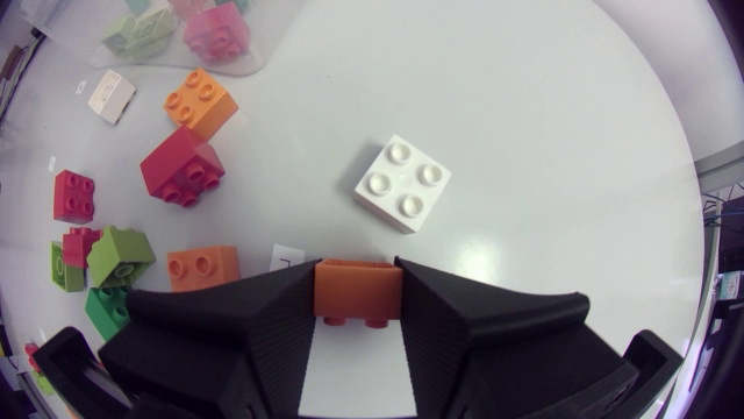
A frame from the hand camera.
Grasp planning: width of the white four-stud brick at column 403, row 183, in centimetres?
I'd put it at 3.1 centimetres.
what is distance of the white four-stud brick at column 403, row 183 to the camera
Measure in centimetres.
Approximately 11.0 centimetres.
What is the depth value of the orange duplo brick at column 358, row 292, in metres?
About 0.085 metres.
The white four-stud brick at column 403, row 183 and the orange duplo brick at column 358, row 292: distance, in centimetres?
~4.9 centimetres
